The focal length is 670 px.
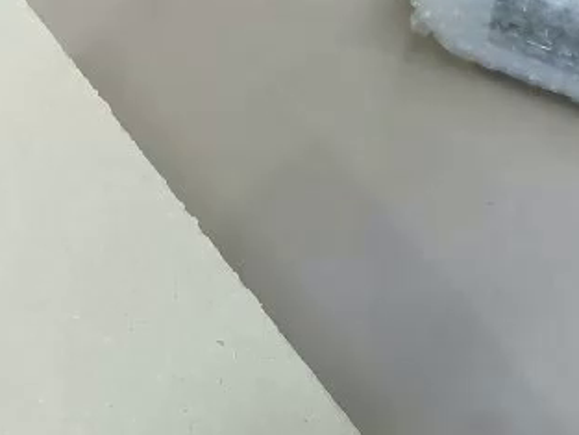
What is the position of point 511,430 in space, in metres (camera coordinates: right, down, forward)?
(0.081, 0.076, 0.226)

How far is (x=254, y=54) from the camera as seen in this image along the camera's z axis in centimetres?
27.8

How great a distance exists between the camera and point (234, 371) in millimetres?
131

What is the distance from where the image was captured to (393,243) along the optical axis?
0.818 feet

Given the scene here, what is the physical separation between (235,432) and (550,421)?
0.146 m

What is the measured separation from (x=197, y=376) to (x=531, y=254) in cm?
15.4

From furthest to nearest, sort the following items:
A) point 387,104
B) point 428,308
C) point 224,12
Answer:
point 224,12
point 387,104
point 428,308

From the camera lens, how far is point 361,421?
0.236 m

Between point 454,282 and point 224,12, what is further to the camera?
point 224,12

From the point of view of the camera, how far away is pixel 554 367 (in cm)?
22.8

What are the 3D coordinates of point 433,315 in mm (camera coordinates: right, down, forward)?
(53, 35, 240)

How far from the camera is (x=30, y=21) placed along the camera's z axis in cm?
16.0

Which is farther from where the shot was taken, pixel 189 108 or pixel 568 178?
pixel 189 108

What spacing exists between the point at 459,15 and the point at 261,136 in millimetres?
91

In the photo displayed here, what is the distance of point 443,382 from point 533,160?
0.301 feet

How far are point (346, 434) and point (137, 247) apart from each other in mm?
59

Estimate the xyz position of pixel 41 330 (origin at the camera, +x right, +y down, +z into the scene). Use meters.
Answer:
(-0.056, 0.025, 0.143)

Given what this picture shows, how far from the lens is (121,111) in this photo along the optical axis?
283 millimetres

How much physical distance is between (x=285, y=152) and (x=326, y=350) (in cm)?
7.9

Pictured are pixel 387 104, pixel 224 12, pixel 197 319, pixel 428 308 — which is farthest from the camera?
pixel 224 12

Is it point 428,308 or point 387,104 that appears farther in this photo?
point 387,104

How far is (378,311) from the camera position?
24.4 centimetres

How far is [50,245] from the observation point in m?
0.146
